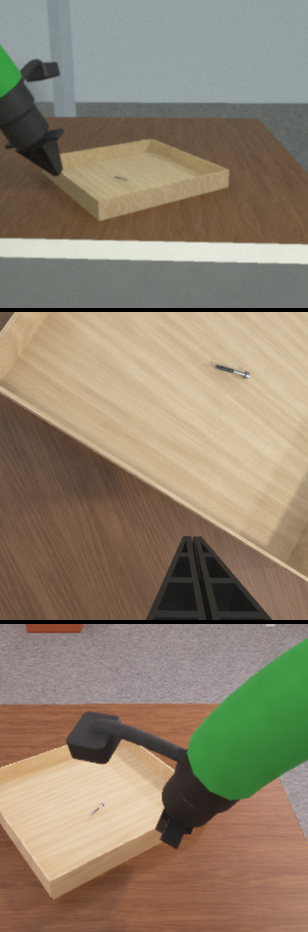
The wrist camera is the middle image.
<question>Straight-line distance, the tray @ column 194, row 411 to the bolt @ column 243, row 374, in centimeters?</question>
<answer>4.6 cm</answer>
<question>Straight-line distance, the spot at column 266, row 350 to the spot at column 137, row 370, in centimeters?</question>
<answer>10.3 cm</answer>
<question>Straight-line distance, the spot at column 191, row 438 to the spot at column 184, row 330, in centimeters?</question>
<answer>7.6 cm</answer>
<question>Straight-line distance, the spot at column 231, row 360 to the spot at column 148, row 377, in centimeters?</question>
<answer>6.5 cm</answer>
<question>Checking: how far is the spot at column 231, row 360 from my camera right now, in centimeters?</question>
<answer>19.6 cm</answer>
